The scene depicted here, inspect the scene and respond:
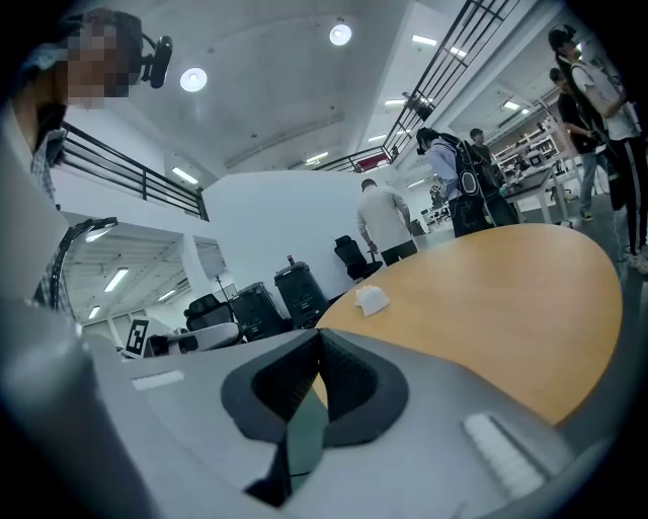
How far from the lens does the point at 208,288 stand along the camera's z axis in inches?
75.77

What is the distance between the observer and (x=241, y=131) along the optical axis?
322.3cm

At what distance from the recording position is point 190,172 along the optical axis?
3283 mm

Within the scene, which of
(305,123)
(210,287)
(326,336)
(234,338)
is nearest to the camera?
(326,336)

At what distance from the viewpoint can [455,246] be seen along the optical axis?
57.7cm

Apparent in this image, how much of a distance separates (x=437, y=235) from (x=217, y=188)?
618.9 cm

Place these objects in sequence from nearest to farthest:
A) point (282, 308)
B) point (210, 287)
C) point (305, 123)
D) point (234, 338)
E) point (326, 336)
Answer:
1. point (326, 336)
2. point (234, 338)
3. point (210, 287)
4. point (282, 308)
5. point (305, 123)

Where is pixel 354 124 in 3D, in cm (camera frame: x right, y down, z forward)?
(101.1, -432.5, 402.9)

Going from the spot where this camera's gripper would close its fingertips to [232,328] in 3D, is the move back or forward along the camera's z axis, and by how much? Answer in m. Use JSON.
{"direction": "forward", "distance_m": 0.070}

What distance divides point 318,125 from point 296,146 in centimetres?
104.2

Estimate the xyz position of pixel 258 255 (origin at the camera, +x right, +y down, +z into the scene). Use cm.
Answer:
(-116.5, -1.3, 261.2)

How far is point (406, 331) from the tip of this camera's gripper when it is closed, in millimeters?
289

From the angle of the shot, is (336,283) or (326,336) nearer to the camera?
(326,336)

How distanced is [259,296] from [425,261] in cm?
208.1

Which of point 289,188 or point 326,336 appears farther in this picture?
point 289,188

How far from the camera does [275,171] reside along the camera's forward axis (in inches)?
109.04

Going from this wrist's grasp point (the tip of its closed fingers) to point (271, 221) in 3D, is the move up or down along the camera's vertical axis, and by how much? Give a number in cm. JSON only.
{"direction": "up", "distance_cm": 69.5}

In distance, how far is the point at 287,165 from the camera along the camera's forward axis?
17.220 feet

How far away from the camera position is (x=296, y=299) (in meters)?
2.123

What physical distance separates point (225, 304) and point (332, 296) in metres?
1.735

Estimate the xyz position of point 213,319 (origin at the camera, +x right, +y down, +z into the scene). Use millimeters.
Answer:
(-1033, 589, 1187)

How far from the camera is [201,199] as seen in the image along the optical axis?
8.820ft

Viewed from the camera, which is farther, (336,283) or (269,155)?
(269,155)

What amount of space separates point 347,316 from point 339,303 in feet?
0.604

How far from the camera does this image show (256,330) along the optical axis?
195.7cm

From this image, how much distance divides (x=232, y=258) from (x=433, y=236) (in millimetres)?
5584

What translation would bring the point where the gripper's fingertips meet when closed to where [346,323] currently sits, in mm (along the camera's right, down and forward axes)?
(83, 170, 375)
